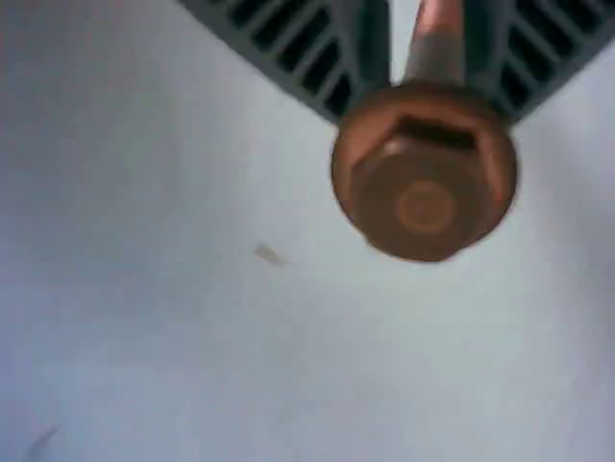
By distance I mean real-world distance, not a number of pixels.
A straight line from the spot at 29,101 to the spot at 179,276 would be 99 mm long.
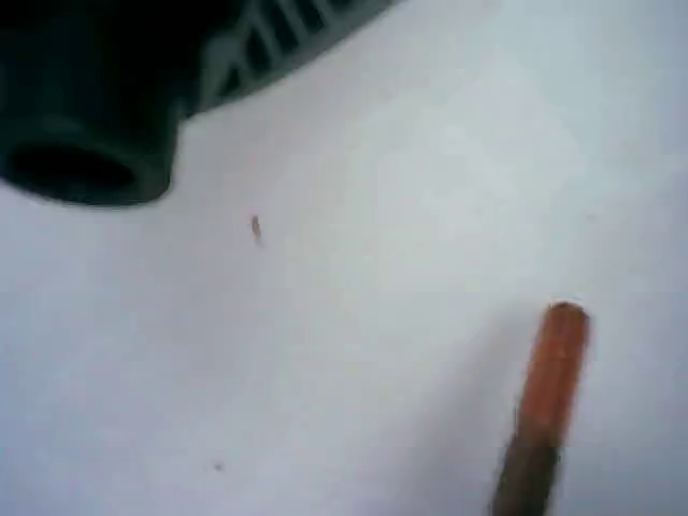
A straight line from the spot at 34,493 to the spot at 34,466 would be 10 mm long.
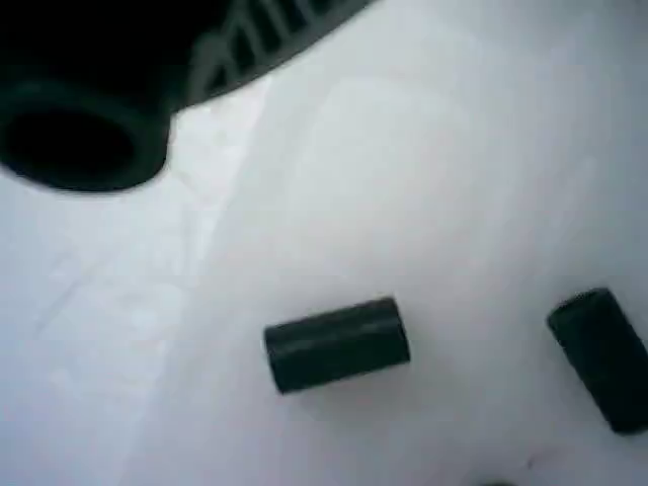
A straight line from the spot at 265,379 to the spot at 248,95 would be 168 mm long.
